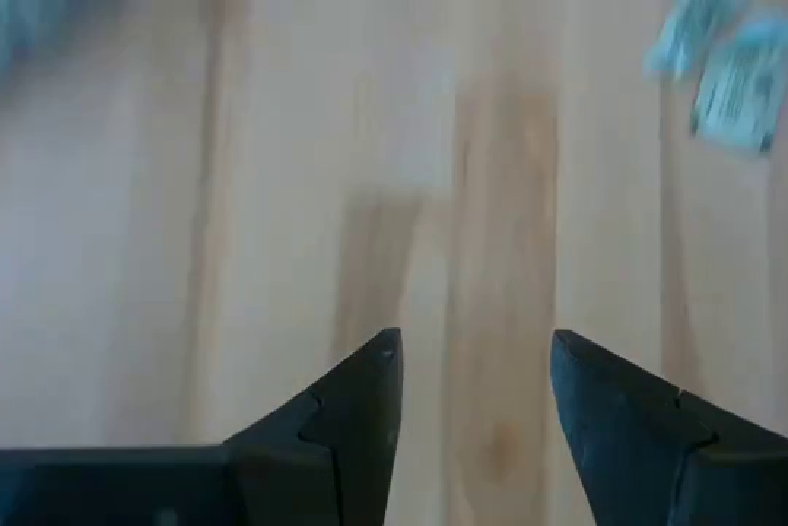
[request] Give me the in-plane correction for aiming the gripper at the Truvia sachet @ (744,81).
[reply] Move the gripper 12.0 cm to the right and 6.2 cm up.
[request] How much approach distance remains between the fingertips and the Truvia sachet @ (744,81)?
[reply] Looks like 11.6 cm.
